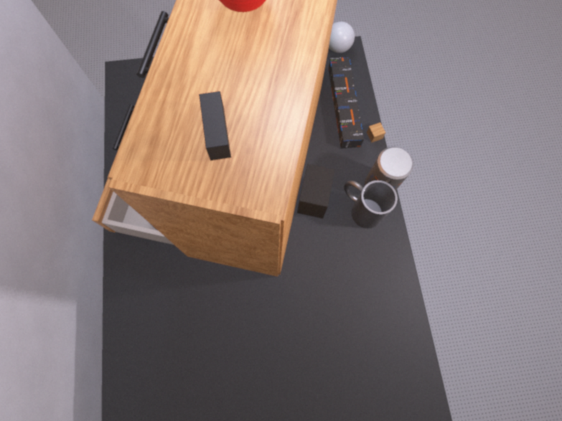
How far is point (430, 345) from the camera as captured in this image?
0.732 meters

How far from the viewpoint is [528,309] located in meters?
1.368

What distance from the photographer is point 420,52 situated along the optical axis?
1.696 m

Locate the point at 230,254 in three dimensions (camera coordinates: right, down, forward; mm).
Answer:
(-84, 74, 646)

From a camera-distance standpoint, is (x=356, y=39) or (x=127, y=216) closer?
(x=127, y=216)

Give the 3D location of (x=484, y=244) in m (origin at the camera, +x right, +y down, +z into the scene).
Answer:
(0.754, 0.128, 1.437)

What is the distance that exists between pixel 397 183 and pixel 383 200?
60mm

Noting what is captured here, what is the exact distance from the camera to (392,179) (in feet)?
2.333

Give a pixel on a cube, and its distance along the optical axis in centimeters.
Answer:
[375,132], 83.8 centimeters

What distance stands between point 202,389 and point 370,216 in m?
0.443

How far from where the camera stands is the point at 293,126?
1.422 ft

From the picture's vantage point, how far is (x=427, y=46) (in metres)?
1.707

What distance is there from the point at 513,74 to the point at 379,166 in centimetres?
135.5

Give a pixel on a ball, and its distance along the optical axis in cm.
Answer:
(341, 37), 87.5 cm

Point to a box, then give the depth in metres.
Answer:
(345, 103), 0.848 metres

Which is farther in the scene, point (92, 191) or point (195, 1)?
point (92, 191)

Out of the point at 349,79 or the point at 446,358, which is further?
the point at 446,358

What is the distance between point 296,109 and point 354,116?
1.417 feet

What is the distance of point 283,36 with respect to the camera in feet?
1.546

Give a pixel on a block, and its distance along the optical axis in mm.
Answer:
(214, 125), 398 mm

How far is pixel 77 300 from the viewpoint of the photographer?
793mm
